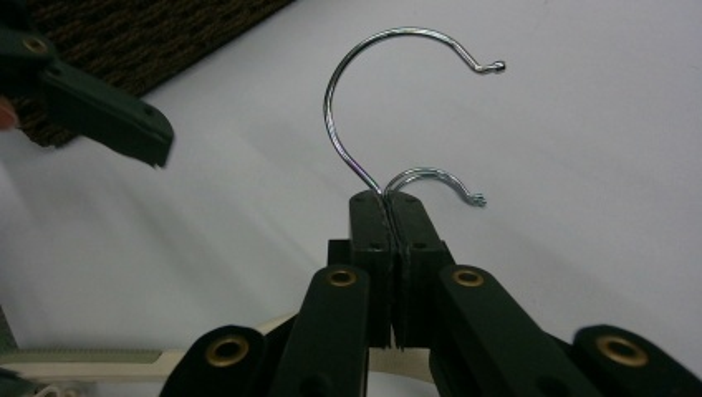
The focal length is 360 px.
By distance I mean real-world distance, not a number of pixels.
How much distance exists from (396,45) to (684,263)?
0.704ft

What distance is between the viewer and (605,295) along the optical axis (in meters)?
0.165

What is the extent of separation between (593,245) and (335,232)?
13.0 centimetres

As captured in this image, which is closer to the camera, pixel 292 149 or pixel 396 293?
pixel 396 293

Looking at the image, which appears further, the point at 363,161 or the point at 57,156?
the point at 57,156

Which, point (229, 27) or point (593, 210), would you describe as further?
point (229, 27)

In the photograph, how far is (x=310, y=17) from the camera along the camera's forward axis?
0.298m

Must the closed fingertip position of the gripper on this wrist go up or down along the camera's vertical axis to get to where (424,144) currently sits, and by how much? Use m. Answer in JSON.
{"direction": "up", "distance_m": 0.039}

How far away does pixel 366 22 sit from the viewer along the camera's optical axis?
286 millimetres

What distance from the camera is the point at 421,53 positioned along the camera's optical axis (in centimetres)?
26.1

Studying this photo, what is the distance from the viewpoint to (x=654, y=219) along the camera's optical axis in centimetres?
18.0

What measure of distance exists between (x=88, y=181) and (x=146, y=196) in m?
0.048

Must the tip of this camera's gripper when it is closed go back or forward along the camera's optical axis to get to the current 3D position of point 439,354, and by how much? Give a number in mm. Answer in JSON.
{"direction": "back", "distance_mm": 39}

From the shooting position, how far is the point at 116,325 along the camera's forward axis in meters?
0.185

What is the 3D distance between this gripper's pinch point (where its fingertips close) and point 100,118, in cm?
9.7

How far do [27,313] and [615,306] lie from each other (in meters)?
0.297

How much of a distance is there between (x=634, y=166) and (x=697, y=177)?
0.028m

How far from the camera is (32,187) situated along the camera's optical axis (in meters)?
0.238

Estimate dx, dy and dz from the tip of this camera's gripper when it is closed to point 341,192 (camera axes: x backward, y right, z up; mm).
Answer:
(-97, -14, 10)

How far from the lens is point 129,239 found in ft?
0.689

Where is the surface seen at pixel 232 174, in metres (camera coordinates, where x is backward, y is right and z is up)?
(-0.225, -0.074, 0.015)

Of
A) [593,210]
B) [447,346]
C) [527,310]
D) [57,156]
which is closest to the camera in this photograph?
[447,346]

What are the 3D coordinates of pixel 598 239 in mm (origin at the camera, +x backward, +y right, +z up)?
(-178, 124, -20)

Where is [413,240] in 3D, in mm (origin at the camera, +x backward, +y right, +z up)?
(-80, 14, -9)

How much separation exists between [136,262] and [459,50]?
24.9 centimetres

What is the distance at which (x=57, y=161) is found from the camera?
0.813ft

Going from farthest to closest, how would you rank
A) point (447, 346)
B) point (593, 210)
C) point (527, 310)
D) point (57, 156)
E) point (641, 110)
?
point (57, 156), point (641, 110), point (593, 210), point (527, 310), point (447, 346)
